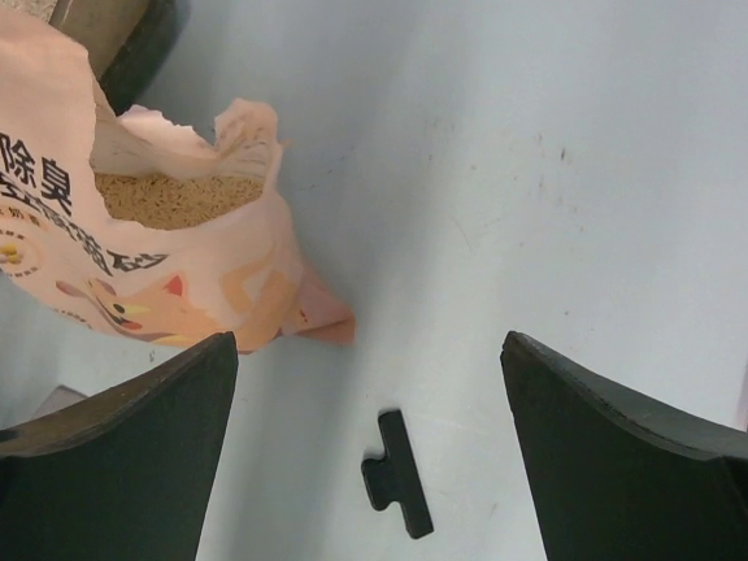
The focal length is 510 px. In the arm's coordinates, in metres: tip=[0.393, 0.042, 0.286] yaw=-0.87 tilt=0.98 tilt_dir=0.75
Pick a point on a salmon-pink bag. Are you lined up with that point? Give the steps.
Salmon-pink bag: at (35, 127)
Where the gripper would land if it went straight down: (398, 335)
Gap right in the picture ≈ -0.151 m
Gap up in the picture ≈ 0.094 m
Picture right, in the arm's axes = (cos(yaw), sin(yaw)) = (cos(-0.87), sin(-0.87)) = (0.645, -0.764)
Picture up, in the arm's axes = (-sin(yaw), cos(yaw)) = (0.764, 0.645)
Move = gap right * picture right + gap up * picture up = -0.151 * (0.645, -0.764) + 0.094 * (0.764, 0.645) = (-0.026, 0.176) m
Target = tip + move = (0.393, 0.042) + (-0.026, 0.176) = (0.367, 0.218) m
Length of the move = sqrt((-0.026)^2 + 0.176^2) = 0.178 m
Lined up (within 0.02 m)? 0.178 >= 0.02, so no
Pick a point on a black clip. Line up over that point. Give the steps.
Black clip: at (390, 477)
Where the gripper would land if it went straight down: (398, 335)
Gap right in the picture ≈ -0.007 m
Gap up in the picture ≈ -0.113 m
Picture right, in the arm's axes = (cos(yaw), sin(yaw)) = (cos(-0.87), sin(-0.87)) = (0.645, -0.764)
Picture up, in the arm's axes = (-sin(yaw), cos(yaw)) = (0.764, 0.645)
Move = gap right * picture right + gap up * picture up = -0.007 * (0.645, -0.764) + (-0.113) * (0.764, 0.645) = (-0.091, -0.068) m
Target = tip + move = (0.393, 0.042) + (-0.091, -0.068) = (0.302, -0.026) m
Length of the move = sqrt((-0.091)^2 + (-0.068)^2) = 0.114 m
Lined up already (within 0.02 m)? 0.114 >= 0.02, so no
